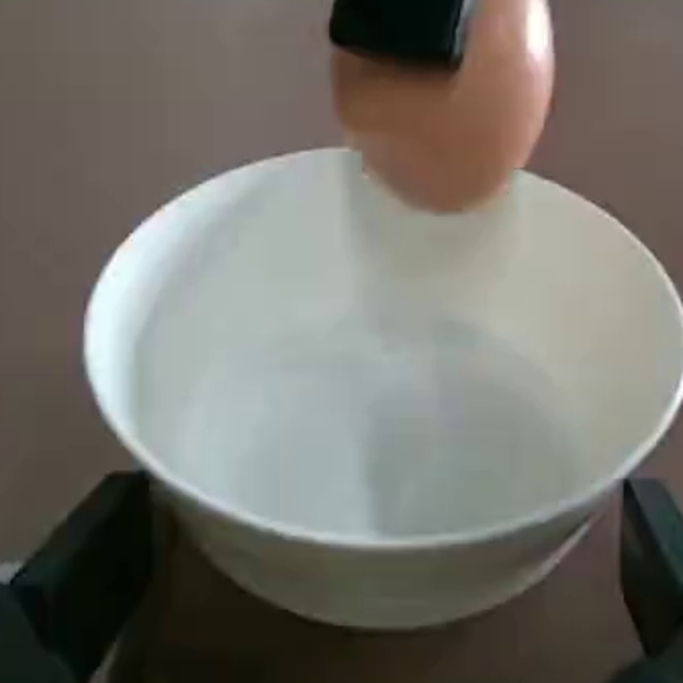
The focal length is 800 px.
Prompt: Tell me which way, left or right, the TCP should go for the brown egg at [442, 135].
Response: right

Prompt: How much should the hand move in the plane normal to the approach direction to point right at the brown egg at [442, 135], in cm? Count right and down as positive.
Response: (1.0, -6.8)

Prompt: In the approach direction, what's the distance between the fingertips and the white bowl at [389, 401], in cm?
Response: 3.4

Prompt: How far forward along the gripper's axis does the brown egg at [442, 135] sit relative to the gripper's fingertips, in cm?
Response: 1.3

